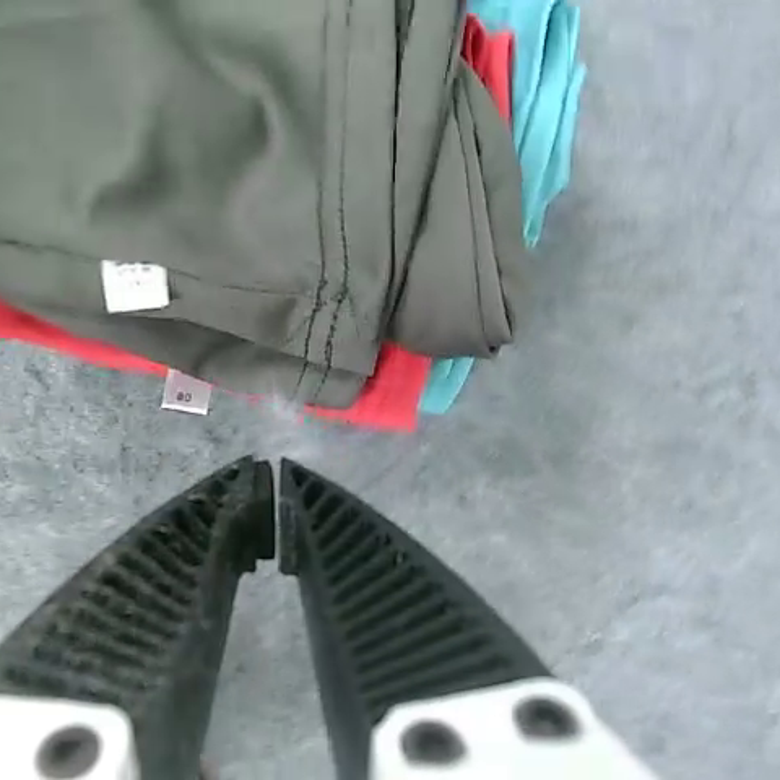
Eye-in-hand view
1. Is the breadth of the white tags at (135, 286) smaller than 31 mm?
yes
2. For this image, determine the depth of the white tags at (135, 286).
about 187 mm
